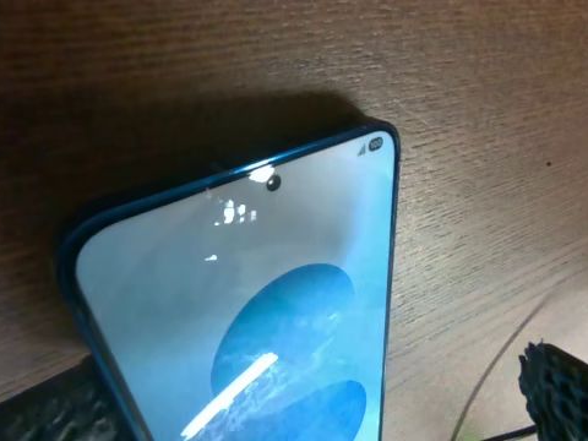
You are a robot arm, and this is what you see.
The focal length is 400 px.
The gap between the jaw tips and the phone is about four centimetres.
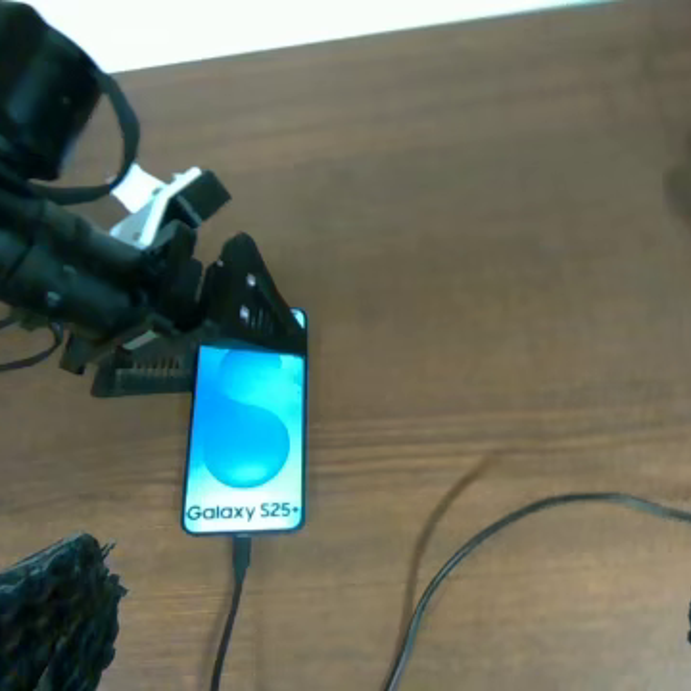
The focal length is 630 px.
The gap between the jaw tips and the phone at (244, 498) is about thirty-two centimetres.
